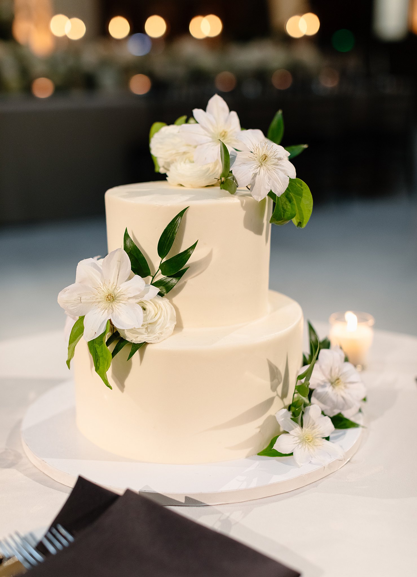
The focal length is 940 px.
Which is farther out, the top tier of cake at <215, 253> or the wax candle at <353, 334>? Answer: the wax candle
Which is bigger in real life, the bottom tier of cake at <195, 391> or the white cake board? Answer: the white cake board
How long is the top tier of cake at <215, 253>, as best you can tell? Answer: 16.4 centimetres
